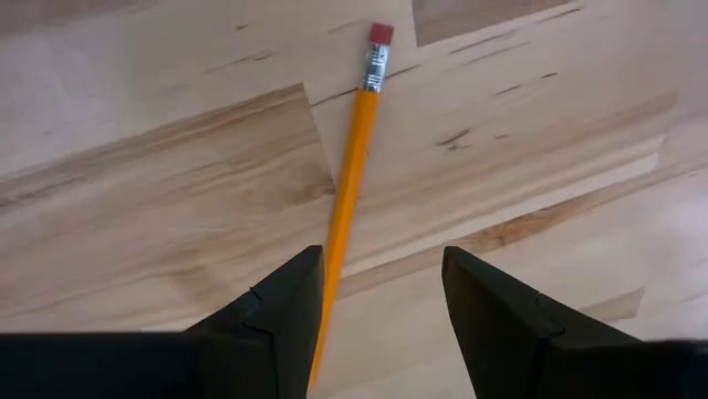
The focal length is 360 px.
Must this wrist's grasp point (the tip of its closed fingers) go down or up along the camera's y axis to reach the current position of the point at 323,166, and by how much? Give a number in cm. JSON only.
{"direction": "up", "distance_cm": 3.2}

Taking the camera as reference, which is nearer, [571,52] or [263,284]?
[263,284]

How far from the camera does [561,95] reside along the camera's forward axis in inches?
5.43

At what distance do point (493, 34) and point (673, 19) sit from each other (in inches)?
2.93

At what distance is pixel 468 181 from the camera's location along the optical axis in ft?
0.488

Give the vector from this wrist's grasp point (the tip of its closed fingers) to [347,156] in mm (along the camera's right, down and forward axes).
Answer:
(-13, -35, 18)

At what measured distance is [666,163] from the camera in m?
0.173

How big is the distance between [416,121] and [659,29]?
99mm

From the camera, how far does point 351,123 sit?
4.84 inches

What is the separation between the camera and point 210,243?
0.440 ft

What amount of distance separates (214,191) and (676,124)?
0.657 ft

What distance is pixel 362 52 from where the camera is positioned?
111mm

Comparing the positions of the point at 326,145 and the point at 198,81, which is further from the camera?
the point at 326,145

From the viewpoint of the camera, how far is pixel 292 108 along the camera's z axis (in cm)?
11.5

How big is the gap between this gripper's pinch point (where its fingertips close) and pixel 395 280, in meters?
0.063

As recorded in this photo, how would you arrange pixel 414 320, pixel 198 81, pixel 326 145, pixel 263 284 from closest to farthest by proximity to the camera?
pixel 263 284
pixel 198 81
pixel 326 145
pixel 414 320

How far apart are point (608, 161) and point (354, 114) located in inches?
4.88

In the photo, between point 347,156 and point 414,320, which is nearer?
point 347,156

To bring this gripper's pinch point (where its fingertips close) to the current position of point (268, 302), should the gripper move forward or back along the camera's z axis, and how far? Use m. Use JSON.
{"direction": "back", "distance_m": 0.039}

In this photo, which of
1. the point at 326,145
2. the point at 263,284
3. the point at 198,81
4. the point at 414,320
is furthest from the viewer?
the point at 414,320

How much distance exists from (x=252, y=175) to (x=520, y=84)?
10.2 cm

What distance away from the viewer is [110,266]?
129 millimetres

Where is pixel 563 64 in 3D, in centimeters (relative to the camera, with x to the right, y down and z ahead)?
(7.7, -5.1, 13.1)

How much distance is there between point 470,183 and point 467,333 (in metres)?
0.077

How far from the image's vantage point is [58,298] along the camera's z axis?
13.1 cm

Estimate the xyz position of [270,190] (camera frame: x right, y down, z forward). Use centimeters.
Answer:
(-3.1, -0.4, 12.9)

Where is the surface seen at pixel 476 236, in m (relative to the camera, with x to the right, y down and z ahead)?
(0.056, 0.016, 0.167)
